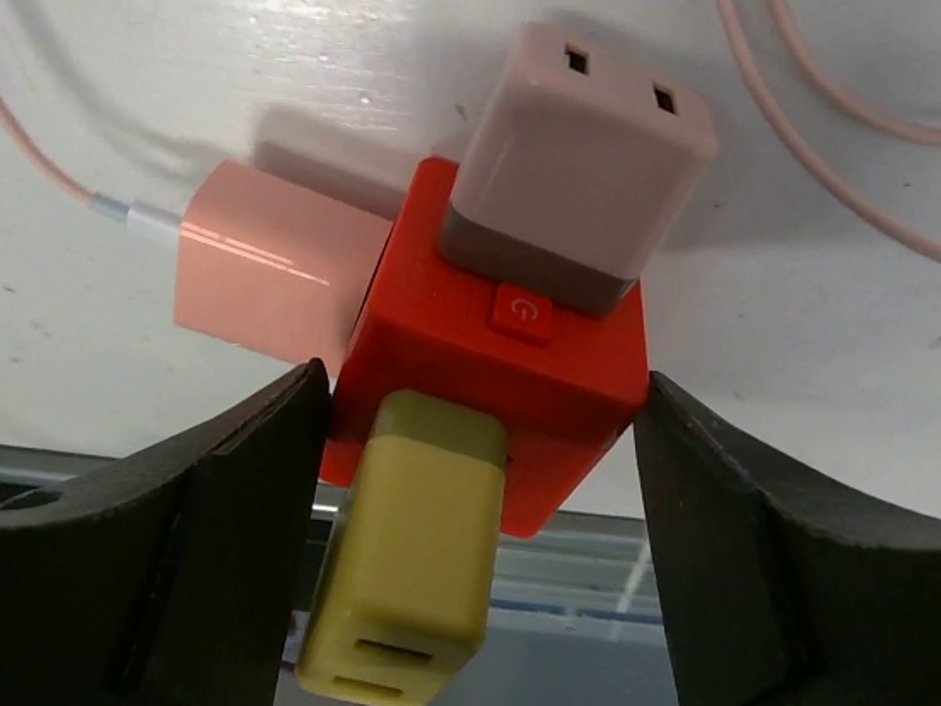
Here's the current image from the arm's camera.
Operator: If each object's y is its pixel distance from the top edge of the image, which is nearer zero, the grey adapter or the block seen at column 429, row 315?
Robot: The grey adapter.
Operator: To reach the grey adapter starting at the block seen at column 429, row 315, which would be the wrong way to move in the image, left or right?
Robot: Left.
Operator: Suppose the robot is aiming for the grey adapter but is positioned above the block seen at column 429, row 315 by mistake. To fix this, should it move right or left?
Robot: Right.
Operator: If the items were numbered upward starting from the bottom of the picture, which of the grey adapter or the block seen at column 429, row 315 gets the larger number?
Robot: The grey adapter.
